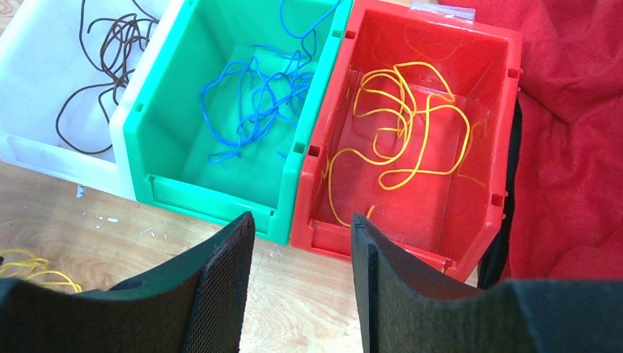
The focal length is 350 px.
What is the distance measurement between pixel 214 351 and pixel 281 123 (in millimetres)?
236

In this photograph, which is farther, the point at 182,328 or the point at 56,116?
the point at 56,116

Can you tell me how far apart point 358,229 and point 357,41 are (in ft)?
0.556

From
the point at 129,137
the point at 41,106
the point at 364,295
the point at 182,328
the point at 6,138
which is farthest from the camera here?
the point at 41,106

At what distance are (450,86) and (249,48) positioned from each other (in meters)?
0.186

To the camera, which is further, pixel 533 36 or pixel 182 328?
pixel 533 36

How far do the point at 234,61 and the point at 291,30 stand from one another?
55mm

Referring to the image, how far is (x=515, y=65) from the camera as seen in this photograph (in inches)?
8.95

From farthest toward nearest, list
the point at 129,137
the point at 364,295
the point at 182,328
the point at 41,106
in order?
the point at 41,106 → the point at 129,137 → the point at 364,295 → the point at 182,328

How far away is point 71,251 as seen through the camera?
28.8 cm

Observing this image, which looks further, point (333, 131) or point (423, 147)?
point (423, 147)

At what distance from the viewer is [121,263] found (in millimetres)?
283

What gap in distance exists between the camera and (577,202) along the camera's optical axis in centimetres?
25.4

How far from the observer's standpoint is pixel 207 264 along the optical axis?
0.089 metres

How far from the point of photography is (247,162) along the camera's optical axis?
0.299m

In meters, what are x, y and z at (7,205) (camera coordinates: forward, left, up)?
(0.303, 0.263, -0.025)

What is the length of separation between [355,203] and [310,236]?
0.201 feet

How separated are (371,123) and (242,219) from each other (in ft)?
0.647

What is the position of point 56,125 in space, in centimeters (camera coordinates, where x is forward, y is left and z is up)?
(30.2, 22.1, 4.4)

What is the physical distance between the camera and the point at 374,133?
300 mm

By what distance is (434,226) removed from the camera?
0.275 m

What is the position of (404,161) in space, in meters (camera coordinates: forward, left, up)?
(0.292, -0.079, 0.013)

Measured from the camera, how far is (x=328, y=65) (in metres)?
0.235
